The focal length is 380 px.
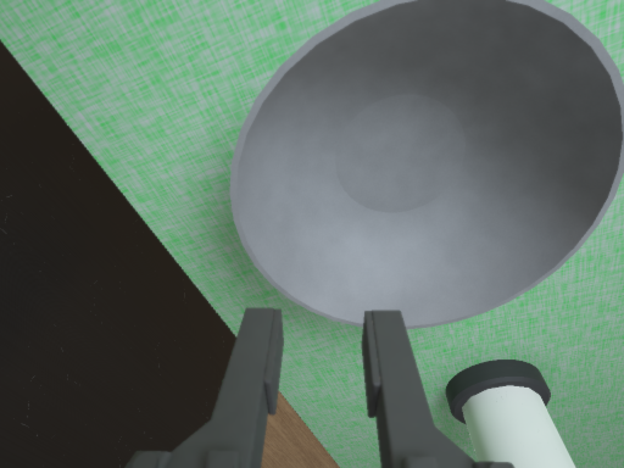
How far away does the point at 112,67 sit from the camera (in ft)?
0.628

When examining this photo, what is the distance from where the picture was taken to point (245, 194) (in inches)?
7.07

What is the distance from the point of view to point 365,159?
0.217 m

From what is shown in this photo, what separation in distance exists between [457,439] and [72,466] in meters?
0.500

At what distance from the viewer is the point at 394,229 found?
0.244 m

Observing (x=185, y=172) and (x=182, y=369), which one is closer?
(x=185, y=172)

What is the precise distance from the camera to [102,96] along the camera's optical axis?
20.0cm

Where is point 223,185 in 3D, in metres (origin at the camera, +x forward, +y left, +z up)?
(0.233, 0.055, 0.030)

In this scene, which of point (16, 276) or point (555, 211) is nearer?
point (555, 211)

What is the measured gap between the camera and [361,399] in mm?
382

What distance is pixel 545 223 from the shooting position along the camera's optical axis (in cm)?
20.1

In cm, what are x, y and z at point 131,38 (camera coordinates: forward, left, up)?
(18.3, 8.8, 9.5)

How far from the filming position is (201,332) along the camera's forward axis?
2.875 ft

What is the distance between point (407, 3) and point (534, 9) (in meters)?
0.043

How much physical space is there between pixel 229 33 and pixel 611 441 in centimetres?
57.0

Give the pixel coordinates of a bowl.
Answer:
[429,159]

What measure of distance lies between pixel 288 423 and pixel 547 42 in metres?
1.991

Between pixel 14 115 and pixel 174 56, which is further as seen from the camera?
pixel 14 115
